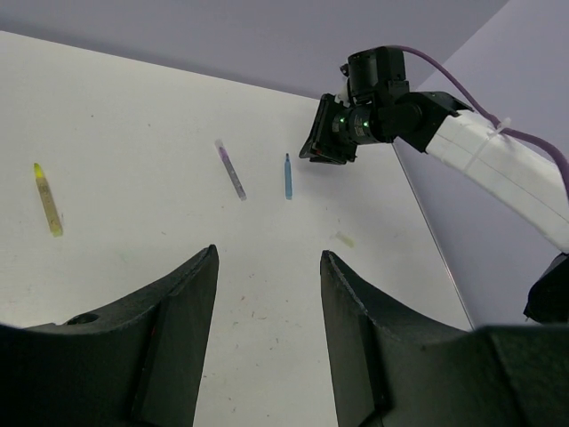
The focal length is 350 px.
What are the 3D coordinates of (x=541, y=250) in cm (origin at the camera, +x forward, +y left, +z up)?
(66.9, -50.3, -6.7)

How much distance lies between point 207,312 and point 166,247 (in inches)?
15.20

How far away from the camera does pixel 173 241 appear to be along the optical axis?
0.500 m

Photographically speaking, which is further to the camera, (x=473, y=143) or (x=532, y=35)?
(x=532, y=35)

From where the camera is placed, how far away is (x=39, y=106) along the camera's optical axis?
0.494m

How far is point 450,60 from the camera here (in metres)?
0.825

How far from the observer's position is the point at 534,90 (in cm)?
67.9

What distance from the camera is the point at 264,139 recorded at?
26.95 inches

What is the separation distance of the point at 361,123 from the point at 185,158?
0.288m

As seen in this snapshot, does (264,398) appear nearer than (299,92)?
Yes

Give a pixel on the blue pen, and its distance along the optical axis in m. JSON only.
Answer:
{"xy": [289, 176], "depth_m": 0.665}

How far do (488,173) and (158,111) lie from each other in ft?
1.653

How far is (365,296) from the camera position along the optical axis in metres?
0.096

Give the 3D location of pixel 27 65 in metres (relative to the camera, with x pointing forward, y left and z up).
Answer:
(0.513, 0.382, 0.224)

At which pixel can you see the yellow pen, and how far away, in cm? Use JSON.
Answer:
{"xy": [49, 199], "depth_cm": 44.2}

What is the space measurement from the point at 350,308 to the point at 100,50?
68.3 centimetres

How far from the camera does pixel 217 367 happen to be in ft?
1.479

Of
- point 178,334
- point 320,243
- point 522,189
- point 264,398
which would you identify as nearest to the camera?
point 178,334

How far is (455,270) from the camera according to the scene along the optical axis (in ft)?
2.677
